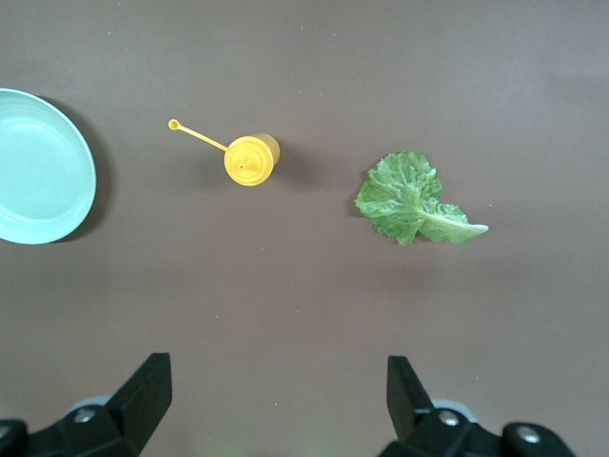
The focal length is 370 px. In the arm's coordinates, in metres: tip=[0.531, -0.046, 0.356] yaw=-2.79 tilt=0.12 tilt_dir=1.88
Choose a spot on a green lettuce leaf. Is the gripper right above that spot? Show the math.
Green lettuce leaf: pixel (398, 195)
Going straight down, the gripper lands at: (297, 212)
Error right in the picture ~ 0.135 m
Error up in the picture ~ 0.024 m
Picture right, in the arm's axes = (cos(yaw), sin(yaw)) = (cos(-2.79), sin(-2.79)) = (-0.939, -0.344)
Picture up, in the arm's axes = (-sin(yaw), cos(yaw)) = (0.344, -0.939)
Move = error right * picture right + error up * picture up = 0.135 * (-0.939, -0.344) + 0.024 * (0.344, -0.939) = (-0.119, -0.069) m
Target = tip + move = (0.531, -0.046) + (-0.119, -0.069) = (0.412, -0.115) m
Length of the move = sqrt((-0.119)**2 + (-0.069)**2) = 0.138 m
Lined up (within 0.02 m)? 0.138 >= 0.02, so no
